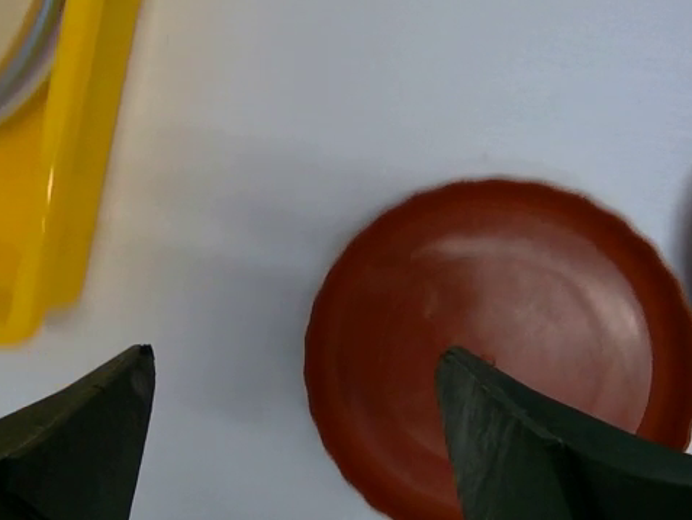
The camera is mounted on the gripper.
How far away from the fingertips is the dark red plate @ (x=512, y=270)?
159mm.
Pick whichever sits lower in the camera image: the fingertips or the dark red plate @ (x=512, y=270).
The fingertips.
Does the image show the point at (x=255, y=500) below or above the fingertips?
Below.
